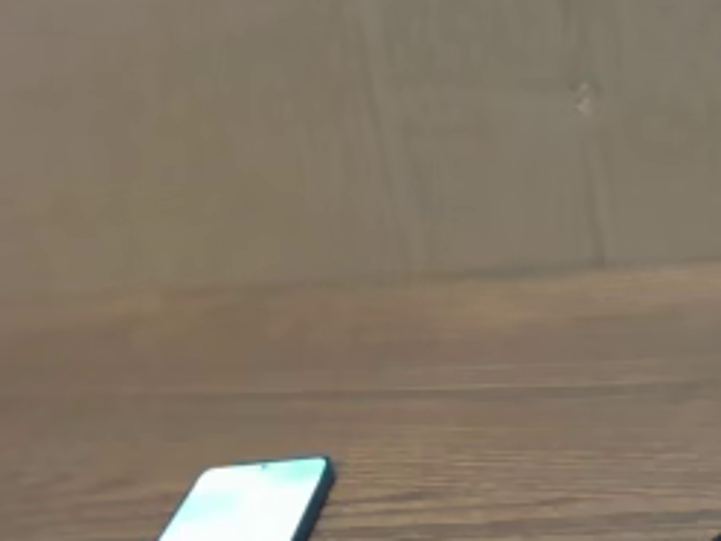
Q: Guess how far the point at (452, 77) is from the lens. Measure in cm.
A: 63.9 centimeters
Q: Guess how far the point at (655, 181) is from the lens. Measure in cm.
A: 60.3 centimeters
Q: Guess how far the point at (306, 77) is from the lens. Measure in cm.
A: 68.8 centimeters
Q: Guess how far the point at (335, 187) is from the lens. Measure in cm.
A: 71.3 centimeters
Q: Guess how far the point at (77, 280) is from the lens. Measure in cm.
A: 87.2 centimeters
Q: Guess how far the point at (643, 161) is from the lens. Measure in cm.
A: 60.1 centimeters
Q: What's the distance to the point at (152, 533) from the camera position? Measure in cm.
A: 47.9 centimeters
